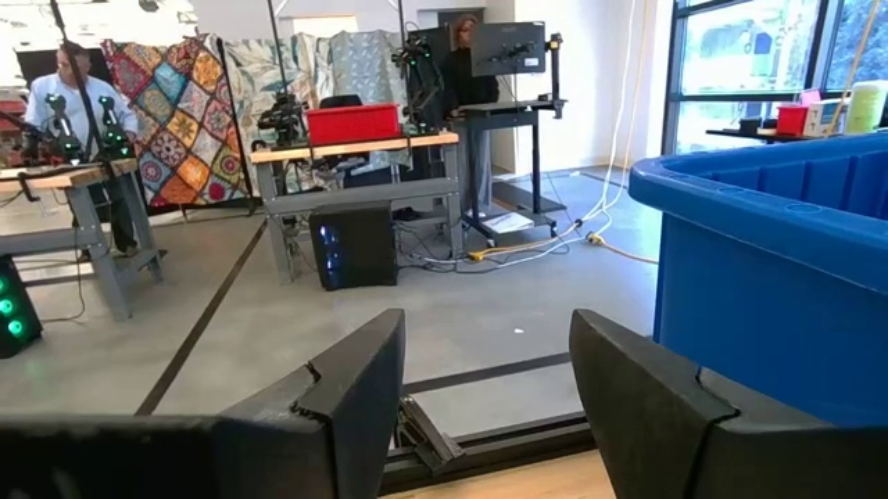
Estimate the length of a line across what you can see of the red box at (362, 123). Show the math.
True size ≈ 53.3 cm
Endpoints: (308, 128), (398, 120)
Apparent size = √((398 - 308)² + (128 - 120)²) = 90 px
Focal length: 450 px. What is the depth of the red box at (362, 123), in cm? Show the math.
Depth = focal length · true size / apparent size = 450 · 53.3 / 90 = 266.5 cm
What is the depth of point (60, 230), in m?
2.325
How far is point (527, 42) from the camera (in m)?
2.967
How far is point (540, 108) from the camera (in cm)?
310.6
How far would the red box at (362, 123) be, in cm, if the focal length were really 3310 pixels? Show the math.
Depth = focal length · true size / apparent size = 3310 · 53.3 / 90 = 1960.3 cm
